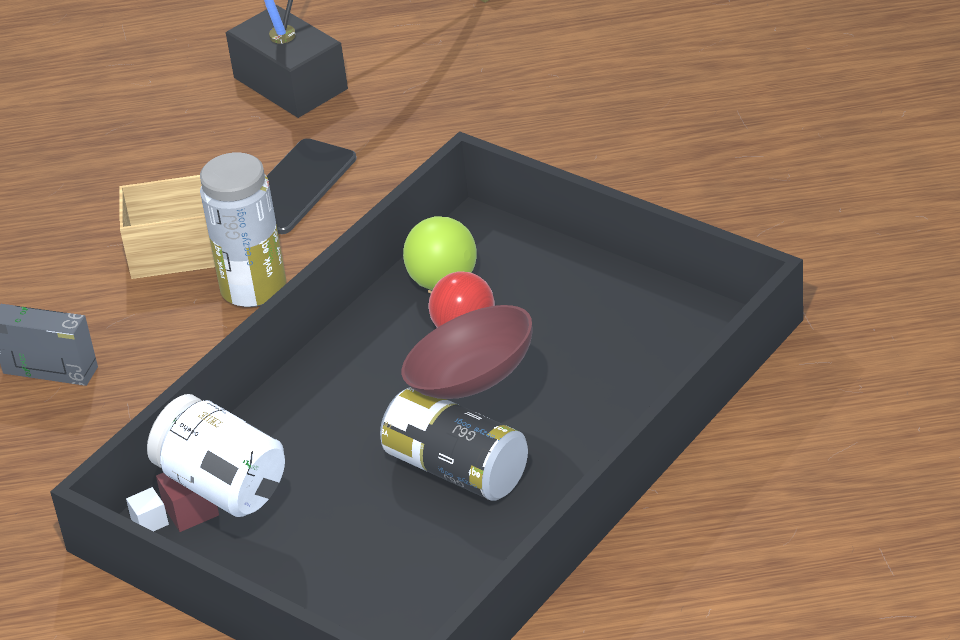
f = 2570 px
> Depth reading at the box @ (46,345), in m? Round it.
Close to 2.4 metres.
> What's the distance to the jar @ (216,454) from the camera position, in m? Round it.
Roughly 2.2 metres from the viewpoint.
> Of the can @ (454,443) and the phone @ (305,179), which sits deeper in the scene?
The phone, I'd say.
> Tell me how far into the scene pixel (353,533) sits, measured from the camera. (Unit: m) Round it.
Around 2.3 metres.
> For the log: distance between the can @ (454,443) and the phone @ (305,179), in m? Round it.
Best guess: 0.5 metres.
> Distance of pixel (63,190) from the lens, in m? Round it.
Looks like 2.7 metres.
